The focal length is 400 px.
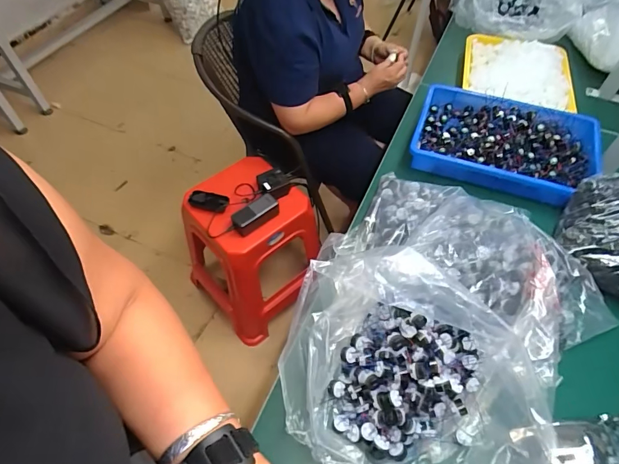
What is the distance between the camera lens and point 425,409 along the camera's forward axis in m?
0.546

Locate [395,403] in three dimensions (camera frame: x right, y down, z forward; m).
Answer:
(0.114, 0.227, 0.526)

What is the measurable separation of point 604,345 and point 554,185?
0.306 meters

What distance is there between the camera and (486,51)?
1.194 meters

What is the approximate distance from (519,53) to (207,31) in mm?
970

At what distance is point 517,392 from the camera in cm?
52.0

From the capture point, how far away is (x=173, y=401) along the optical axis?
0.301 metres

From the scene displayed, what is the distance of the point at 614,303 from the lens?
68.8cm

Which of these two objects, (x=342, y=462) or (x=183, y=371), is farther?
(x=342, y=462)

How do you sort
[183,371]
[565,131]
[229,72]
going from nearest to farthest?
[183,371]
[565,131]
[229,72]

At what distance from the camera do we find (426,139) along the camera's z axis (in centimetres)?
90.1

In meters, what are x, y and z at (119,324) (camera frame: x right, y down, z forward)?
(-0.150, 0.074, 0.315)

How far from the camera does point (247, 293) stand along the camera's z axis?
1.296 metres

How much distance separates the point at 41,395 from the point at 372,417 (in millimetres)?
445

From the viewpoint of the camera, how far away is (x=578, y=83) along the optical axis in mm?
1169

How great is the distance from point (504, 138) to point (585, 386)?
515 mm

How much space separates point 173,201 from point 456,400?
189.4 centimetres

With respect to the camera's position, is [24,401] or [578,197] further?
[578,197]

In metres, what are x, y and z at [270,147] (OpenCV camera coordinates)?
(-0.131, -0.283, 1.333)

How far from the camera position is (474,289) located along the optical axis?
21.31 inches

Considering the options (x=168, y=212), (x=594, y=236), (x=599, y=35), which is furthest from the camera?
(x=168, y=212)

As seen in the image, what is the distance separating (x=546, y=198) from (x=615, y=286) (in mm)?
212

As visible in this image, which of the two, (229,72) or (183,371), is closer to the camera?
(183,371)
